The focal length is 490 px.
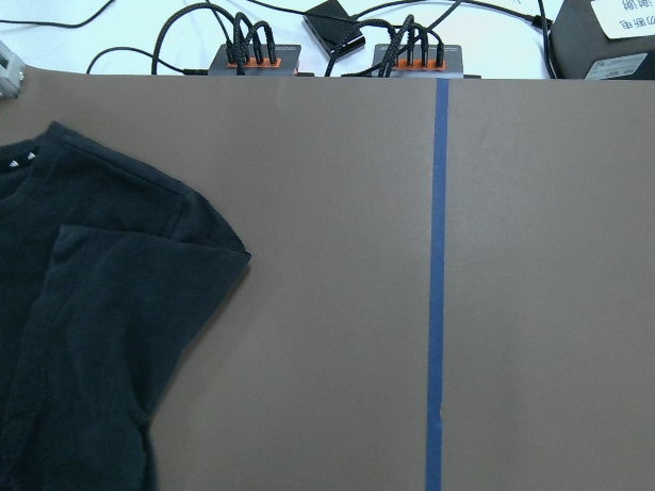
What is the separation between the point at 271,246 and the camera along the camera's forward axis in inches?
14.97

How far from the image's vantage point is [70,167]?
0.413 m

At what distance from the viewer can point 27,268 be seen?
1.286ft

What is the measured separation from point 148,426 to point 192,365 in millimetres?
49

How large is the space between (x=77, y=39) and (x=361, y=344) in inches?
21.01

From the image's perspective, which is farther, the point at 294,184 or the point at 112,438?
the point at 294,184

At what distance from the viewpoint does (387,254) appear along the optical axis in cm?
36.8

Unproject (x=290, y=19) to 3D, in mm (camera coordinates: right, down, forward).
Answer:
(-44, -269, 587)

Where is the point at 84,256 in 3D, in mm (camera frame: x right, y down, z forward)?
(-190, 8, 388)

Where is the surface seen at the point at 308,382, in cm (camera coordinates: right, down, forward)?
(-1.3, 9.5, 34.1)

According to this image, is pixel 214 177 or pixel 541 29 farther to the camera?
pixel 541 29

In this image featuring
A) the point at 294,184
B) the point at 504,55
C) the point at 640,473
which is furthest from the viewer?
the point at 504,55

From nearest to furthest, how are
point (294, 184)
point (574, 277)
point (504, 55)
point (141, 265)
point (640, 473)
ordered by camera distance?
point (640, 473) < point (574, 277) < point (141, 265) < point (294, 184) < point (504, 55)

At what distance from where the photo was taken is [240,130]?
1.371ft

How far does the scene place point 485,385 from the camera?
329mm

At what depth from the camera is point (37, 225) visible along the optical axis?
0.403 metres

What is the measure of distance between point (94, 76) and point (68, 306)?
0.218 meters

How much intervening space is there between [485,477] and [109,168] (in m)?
0.363

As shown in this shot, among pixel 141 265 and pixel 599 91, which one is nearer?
pixel 141 265

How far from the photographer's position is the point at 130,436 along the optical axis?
1.060 feet

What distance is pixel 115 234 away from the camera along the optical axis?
1.282 ft

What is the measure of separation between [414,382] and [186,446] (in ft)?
0.527

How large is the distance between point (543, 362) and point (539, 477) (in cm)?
7.2
